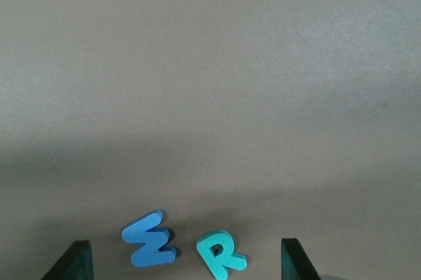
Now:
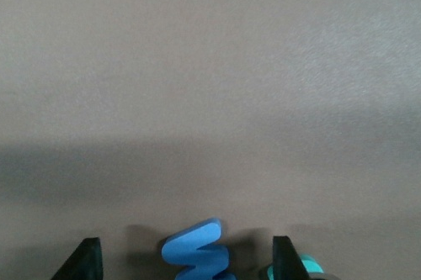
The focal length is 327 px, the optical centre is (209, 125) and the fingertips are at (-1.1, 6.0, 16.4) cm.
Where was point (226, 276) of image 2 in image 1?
[168, 248]
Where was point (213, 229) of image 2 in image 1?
[155, 217]
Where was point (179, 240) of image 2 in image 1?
[133, 226]
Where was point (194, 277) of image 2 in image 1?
[145, 251]
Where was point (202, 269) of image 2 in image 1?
[150, 245]
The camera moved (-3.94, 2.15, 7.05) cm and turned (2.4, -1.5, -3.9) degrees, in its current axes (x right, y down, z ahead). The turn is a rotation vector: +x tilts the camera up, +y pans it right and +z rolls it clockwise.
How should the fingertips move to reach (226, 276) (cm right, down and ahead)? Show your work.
In image 1: (168, 248)
Lens distortion: small
With the camera's turn undone = (168, 248) rotated by (-2.4, 1.5, 3.9) degrees = (167, 261)
Shift in x = 167 − 226 = -59 px
Pixels from centre = 167 − 209 = -42 px
Depth = (focal length × move right − pixels from centre × move ahead) ÷ shift = (327 × (-3.94) − (-42) × 7.05) ÷ (-59) = (-1288.38 − (-296.1)) ÷ (-59) = -992.28 ÷ (-59) = 16.8 cm
Right of the camera = (x − centre x) × depth ÷ focal length = (226 − 209) × 16.8 ÷ 327 = 0.9 cm
Down from the camera = (y − centre y) × depth ÷ focal length = (276 − 125) × 16.8 ÷ 327 = 7.8 cm
From the fingertips = (right, down, depth) − fingertips = (0.9, 7.8, 16.8) − (-1.1, 6.0, 16.4) = (2.0, 1.8, 0.4) cm
Between the fingers? no
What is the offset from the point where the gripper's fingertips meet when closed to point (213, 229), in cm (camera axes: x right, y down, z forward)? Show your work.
In image 1: (155, 217)
Lens distortion: small
With the camera's turn undone = (155, 217) rotated by (-2.4, 1.5, 3.9) degrees = (156, 228)
Shift in x = 156 − 213 = -57 px
Pixels from centre = 156 − 209 = -53 px
Depth = (focal length × move right − pixels from centre × move ahead) ÷ shift = (327 × (-3.94) − (-53) × 7.05) ÷ (-57) = (-1288.38 − (-373.65)) ÷ (-57) = -914.73 ÷ (-57) = 16.0 cm
Right of the camera = (x − centre x) × depth ÷ focal length = (213 − 209) × 16.0 ÷ 327 = 0.2 cm
Down from the camera = (y − centre y) × depth ÷ focal length = (229 − 125) × 16.0 ÷ 327 = 5.1 cm
From the fingertips = (right, down, depth) − fingertips = (0.2, 5.1, 16.0) − (-1.1, 6.0, 16.4) = (1.3, -0.9, -0.4) cm
Between the fingers? yes
